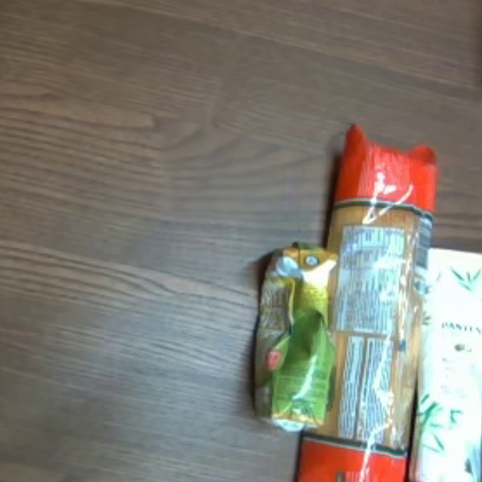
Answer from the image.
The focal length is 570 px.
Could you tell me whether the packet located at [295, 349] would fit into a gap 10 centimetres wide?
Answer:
yes
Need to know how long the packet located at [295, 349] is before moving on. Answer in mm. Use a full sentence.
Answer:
Tip to tip, the packet located at [295, 349] measures about 128 millimetres.
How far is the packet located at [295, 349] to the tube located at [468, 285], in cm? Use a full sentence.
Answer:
From the packet located at [295, 349] to the tube located at [468, 285] it is 16.2 centimetres.
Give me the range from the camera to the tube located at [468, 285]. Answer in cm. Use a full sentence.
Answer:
The tube located at [468, 285] lies at roughly 43.9 centimetres from the camera.
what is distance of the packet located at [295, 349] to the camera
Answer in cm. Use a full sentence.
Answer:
Measured from the camera, the packet located at [295, 349] is 39.2 centimetres away.
